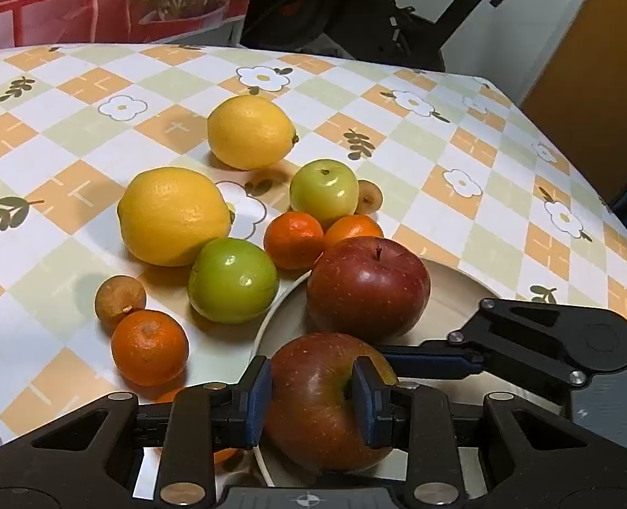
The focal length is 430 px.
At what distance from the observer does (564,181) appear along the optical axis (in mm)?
490

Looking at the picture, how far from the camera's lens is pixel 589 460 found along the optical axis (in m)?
0.06

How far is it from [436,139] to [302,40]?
1.09 metres

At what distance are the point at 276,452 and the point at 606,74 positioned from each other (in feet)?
3.10

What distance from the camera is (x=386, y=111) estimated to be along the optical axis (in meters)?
0.46

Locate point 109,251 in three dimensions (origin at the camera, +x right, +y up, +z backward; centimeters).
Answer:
(-12.7, 0.3, -24.6)

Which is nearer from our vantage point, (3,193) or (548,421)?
(548,421)

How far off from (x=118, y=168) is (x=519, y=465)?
0.31 meters

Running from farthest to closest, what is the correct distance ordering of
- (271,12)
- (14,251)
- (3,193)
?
1. (271,12)
2. (3,193)
3. (14,251)

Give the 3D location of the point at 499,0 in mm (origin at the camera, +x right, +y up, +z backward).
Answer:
(526, 723, -982)

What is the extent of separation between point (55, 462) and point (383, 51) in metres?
1.38

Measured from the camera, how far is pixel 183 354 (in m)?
0.20

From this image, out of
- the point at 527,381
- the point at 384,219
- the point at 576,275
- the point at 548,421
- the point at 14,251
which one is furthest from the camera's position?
the point at 576,275

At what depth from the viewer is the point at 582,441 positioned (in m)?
0.07

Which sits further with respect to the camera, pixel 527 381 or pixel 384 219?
pixel 384 219

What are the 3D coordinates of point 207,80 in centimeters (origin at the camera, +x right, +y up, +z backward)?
(-10.6, 17.6, -40.1)

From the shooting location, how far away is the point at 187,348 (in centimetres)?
20.3

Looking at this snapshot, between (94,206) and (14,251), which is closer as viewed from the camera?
(14,251)

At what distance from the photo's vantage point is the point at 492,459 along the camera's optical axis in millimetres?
81

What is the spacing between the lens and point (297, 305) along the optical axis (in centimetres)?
23.6

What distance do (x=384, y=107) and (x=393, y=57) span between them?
90.9cm

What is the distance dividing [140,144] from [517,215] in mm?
354

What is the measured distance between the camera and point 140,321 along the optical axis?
0.629 feet
